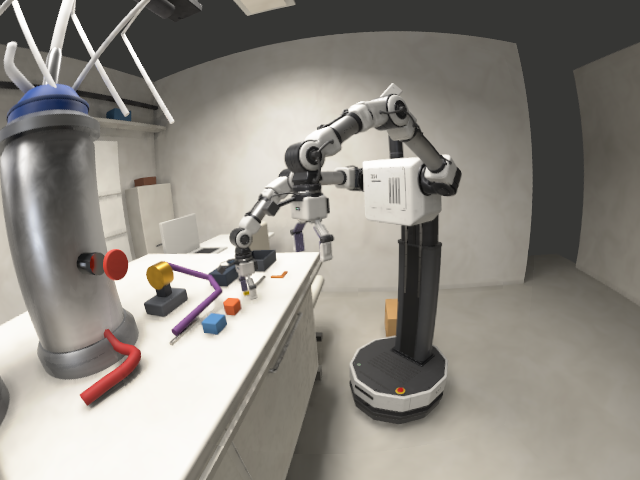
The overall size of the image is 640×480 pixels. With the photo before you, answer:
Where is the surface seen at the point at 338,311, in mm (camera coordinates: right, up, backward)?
(178, -688, -2562)

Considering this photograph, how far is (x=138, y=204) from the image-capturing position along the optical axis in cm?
252.2

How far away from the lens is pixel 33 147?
0.356m

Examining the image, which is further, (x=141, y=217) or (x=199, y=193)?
(x=199, y=193)

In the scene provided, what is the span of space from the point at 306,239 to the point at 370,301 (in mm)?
941

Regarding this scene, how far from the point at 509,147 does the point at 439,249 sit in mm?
2100

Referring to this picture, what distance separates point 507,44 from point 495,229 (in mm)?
2175

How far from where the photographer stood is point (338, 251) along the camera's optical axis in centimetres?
289.9

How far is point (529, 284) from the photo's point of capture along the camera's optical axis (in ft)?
8.362

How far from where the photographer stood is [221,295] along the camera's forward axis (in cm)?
100.6

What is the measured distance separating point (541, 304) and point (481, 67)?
2.558 meters

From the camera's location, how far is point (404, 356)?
141.3 centimetres

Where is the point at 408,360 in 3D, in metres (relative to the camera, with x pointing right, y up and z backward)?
(0.499, -0.680, -1.382)

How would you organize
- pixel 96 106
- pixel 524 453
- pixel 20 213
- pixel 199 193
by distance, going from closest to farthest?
pixel 20 213 → pixel 524 453 → pixel 96 106 → pixel 199 193

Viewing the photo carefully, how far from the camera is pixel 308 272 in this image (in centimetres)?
123.5

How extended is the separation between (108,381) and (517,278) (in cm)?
356.5

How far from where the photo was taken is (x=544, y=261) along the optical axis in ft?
10.319

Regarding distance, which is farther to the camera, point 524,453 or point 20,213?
point 524,453

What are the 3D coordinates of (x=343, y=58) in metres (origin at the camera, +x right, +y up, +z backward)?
(0.244, 1.886, -2.396)

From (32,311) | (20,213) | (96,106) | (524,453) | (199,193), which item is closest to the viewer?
(20,213)

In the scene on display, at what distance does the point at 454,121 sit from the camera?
2370 mm

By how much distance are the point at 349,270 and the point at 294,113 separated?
1.774 m

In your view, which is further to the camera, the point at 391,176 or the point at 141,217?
the point at 141,217
